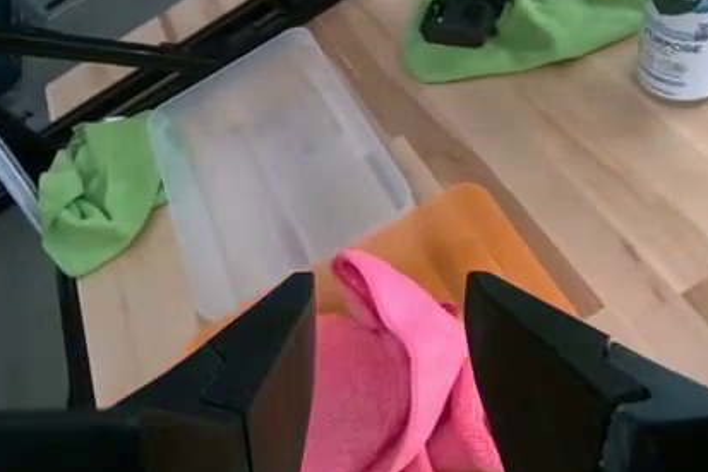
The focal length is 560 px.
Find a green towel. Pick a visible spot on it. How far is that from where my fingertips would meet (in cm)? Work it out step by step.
Where the fingertips would meet: pixel (399, 296), depth ≈ 10.9 cm
Green towel: pixel (102, 189), depth ≈ 57.9 cm
Forward = object depth − fingertip depth = 57.9 − 10.9 = 47.0 cm
Right of the fingertips ≈ -26.5 cm
Down from the fingertips ≈ -3.2 cm
Distance = √(forward² + right² + down²) = √(47.0² + (-26.5)² + (-3.2)²) = 54.1 cm
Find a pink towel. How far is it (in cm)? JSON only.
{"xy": [398, 438], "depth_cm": 33.2}
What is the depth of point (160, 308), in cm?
52.6
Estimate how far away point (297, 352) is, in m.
0.080
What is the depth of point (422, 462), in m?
0.320
